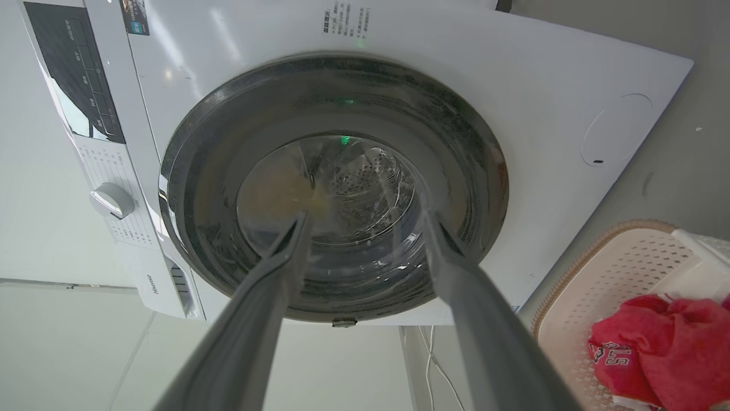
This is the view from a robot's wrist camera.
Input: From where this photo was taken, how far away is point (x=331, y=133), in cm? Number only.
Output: 34.7
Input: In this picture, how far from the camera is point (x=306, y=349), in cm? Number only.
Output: 131.1
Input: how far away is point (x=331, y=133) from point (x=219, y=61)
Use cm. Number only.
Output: 14.7
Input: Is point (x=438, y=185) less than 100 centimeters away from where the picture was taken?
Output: yes
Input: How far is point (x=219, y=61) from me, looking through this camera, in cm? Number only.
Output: 31.4
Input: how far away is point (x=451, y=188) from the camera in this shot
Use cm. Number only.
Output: 40.0
